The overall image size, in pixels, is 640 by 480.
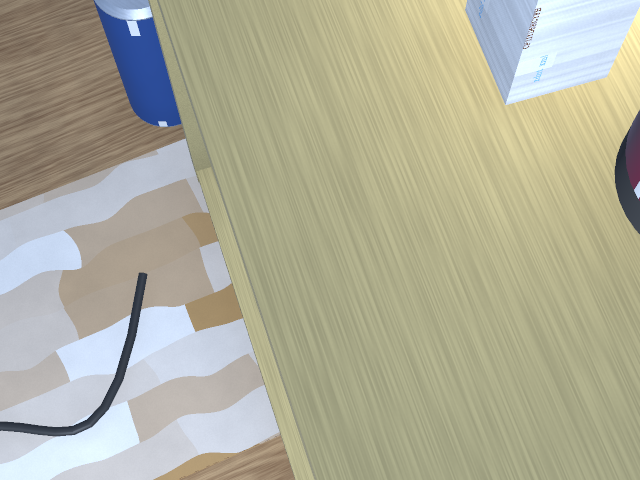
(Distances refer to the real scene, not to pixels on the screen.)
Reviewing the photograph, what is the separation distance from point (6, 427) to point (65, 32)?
0.283 metres

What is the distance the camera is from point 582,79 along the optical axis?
1.235 ft

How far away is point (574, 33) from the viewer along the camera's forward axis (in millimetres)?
343

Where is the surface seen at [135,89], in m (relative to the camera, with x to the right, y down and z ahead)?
(-0.117, -0.096, 0.665)

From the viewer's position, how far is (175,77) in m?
0.570

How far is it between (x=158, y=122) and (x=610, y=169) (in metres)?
0.396

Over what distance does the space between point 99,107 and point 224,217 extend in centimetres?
12.9

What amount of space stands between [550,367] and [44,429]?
37.8 cm

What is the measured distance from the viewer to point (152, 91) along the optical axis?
2.167 ft

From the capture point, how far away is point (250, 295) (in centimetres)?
64.3

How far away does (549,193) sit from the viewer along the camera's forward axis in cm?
36.4

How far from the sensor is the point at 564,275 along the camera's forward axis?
1.157 feet

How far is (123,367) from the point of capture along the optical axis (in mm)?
638

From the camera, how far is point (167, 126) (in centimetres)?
70.3

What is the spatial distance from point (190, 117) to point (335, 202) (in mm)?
268

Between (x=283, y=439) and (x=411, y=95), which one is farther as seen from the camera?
(x=283, y=439)

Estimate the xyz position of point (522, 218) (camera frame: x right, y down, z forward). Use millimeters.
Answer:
(70, -7, 361)

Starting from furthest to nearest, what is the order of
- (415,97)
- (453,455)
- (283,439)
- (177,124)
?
1. (177,124)
2. (283,439)
3. (415,97)
4. (453,455)

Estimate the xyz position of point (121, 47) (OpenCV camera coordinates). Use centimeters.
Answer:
(-11.8, -11.4, 62.0)

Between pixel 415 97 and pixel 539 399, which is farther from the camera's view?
pixel 415 97

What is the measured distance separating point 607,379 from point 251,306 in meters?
0.330

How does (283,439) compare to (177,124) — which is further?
(177,124)

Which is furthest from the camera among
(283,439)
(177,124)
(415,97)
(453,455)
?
(177,124)
